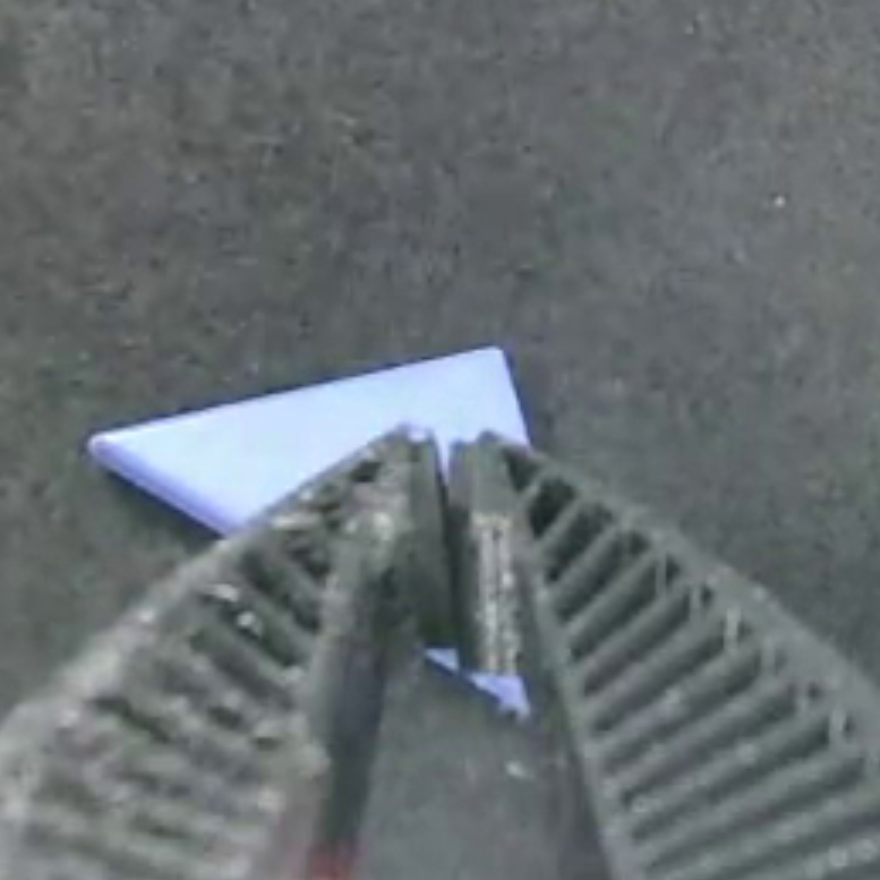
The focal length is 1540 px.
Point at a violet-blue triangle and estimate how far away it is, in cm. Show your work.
Location: (307, 429)
Edges: (132, 488), (517, 402)
Apparent span = sqrt((517 - 132)**2 + (488 - 402)**2) = 394 px
True span ~ 4.4 cm
Depth = focal length * true span / apparent span = 1540 * 4.4 / 394 = 17.2 cm
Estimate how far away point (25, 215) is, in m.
0.186
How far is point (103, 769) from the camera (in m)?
0.095
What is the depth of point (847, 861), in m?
0.087
